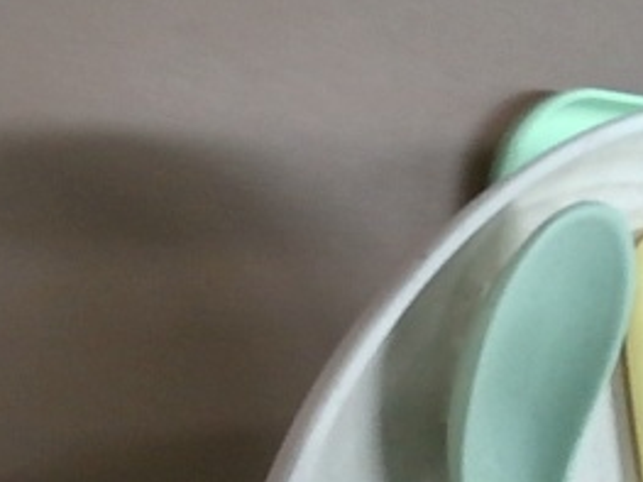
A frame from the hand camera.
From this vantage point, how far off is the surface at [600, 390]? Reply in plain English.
Estimated at 18 cm.
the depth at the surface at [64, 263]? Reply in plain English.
26 cm.
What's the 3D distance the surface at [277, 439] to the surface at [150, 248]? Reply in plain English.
Just about 8 cm.
